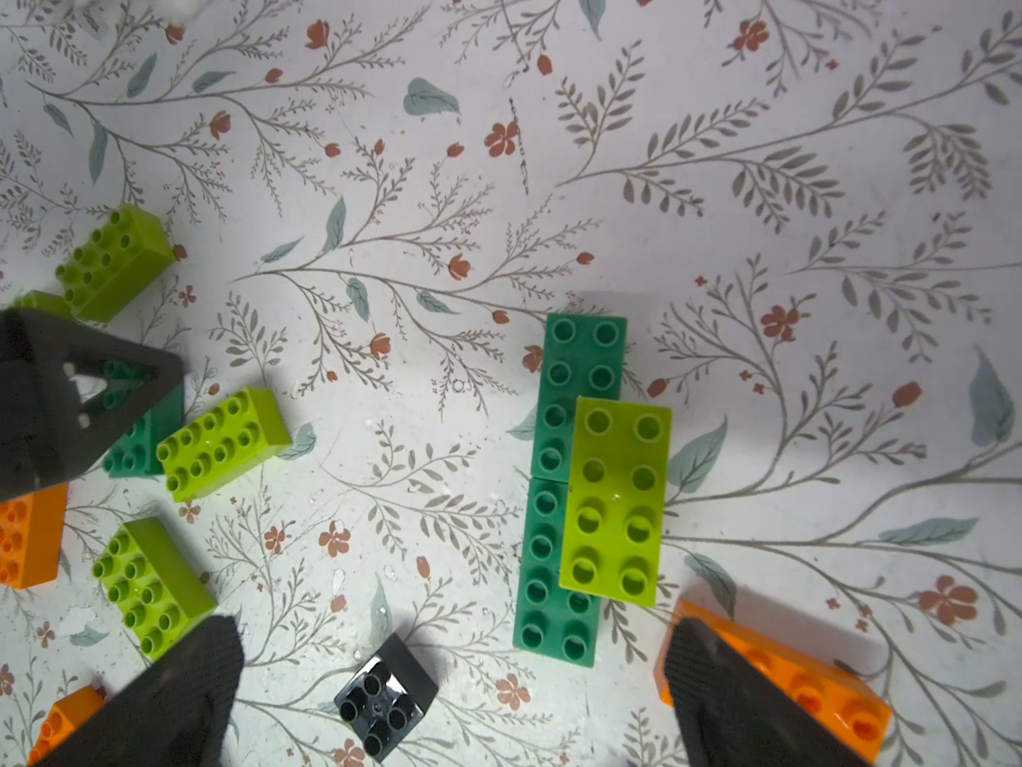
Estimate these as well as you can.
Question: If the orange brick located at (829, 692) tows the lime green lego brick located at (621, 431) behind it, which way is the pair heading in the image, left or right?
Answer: right

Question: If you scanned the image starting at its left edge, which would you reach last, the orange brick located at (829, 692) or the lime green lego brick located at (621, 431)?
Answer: the orange brick

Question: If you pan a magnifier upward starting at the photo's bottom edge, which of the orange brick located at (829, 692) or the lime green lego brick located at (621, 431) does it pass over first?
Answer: the orange brick

